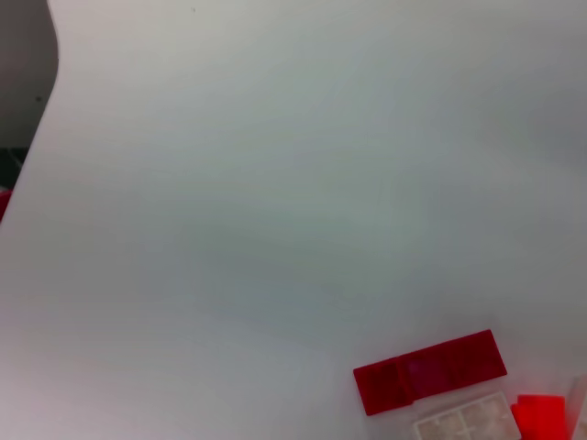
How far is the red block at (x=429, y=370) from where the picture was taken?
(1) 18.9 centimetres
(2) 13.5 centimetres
(1)
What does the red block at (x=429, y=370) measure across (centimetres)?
1.5 centimetres.
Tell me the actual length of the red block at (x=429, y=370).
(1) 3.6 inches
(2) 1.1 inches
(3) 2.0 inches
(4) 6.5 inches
(3)
